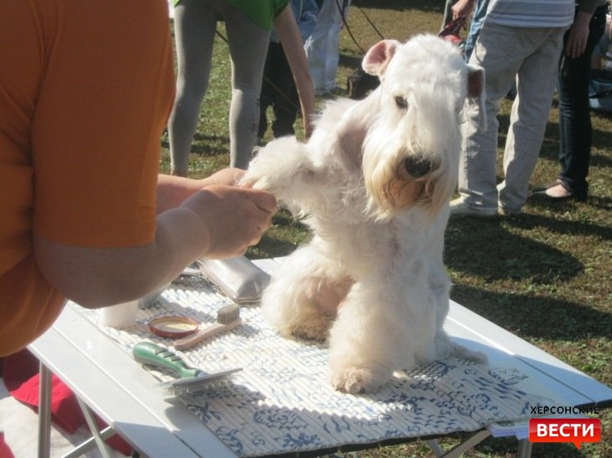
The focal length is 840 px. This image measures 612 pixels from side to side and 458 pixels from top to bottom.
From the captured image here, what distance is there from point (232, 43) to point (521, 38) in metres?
1.72

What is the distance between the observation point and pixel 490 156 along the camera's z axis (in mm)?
5285

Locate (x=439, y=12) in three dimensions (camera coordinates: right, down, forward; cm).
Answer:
(238, -384, 1498)

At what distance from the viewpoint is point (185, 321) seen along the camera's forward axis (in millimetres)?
2443

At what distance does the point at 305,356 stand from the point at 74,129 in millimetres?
1538

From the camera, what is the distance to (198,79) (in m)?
4.39

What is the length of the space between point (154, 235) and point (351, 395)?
1.19 meters

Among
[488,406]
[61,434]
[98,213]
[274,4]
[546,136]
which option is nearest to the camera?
[98,213]

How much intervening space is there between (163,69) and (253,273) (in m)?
1.79

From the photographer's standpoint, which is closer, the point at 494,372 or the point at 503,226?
the point at 494,372

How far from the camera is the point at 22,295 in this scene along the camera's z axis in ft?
3.61

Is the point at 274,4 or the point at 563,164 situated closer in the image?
the point at 274,4

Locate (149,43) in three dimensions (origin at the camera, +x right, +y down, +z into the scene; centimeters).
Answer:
(-18, -22, 100)

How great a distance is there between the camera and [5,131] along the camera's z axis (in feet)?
3.15

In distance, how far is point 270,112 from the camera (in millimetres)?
7824

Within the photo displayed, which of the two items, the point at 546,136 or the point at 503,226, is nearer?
the point at 503,226

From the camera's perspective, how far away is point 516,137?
5.45m

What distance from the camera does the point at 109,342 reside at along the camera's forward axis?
7.43ft

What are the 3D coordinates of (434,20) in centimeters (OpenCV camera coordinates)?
(216, -350, 1413)

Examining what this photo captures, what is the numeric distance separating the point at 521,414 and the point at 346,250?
0.66 m

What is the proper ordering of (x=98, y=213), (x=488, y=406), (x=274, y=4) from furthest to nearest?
(x=274, y=4) > (x=488, y=406) > (x=98, y=213)

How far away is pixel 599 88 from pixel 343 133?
6.73 m

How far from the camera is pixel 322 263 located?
101 inches
